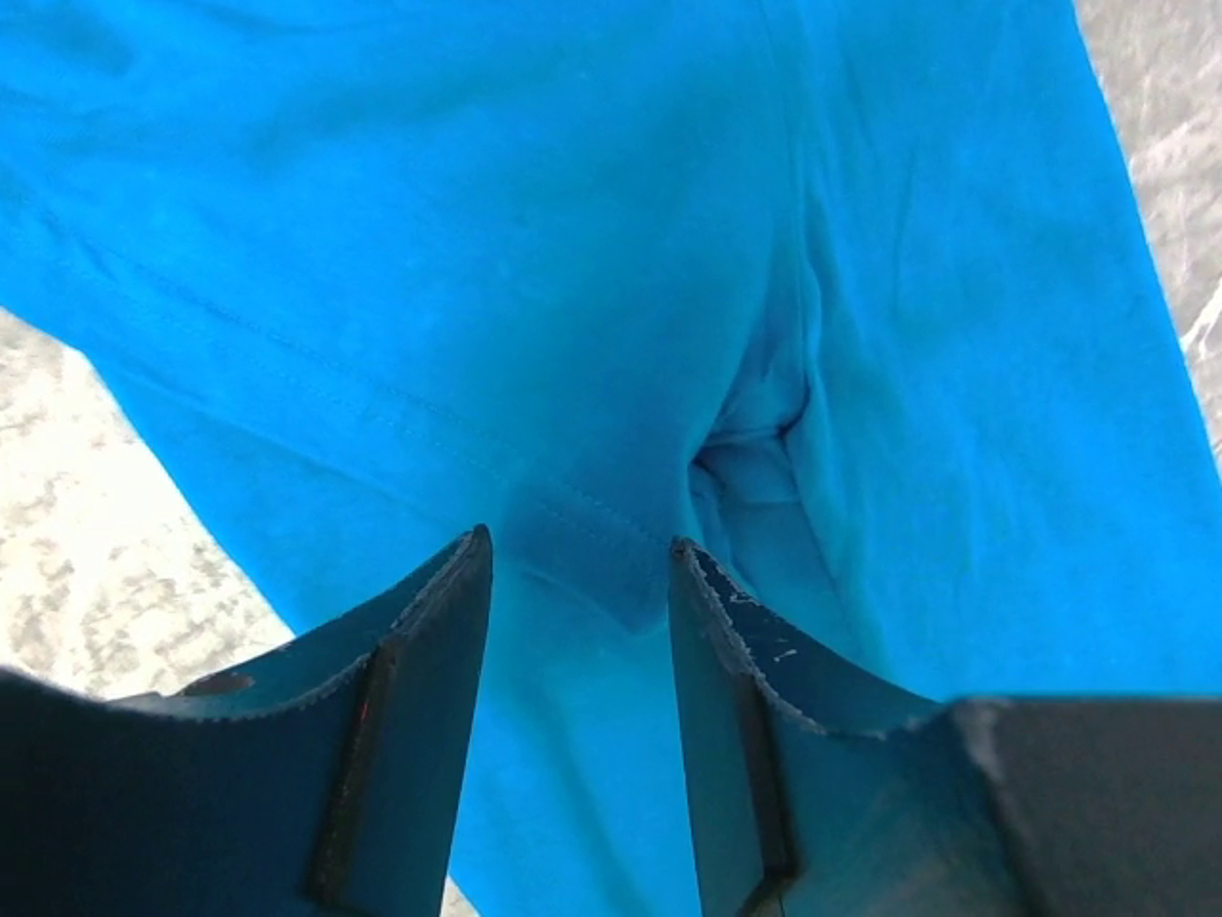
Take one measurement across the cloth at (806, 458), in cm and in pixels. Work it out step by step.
Actual size ≈ 24.9 cm
Edge pixels: (161, 458), (1209, 458)
Apparent size = 1209 - 161 = 1048 px
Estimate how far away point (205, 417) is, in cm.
15.9
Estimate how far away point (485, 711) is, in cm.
17.5
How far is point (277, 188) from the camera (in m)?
0.149
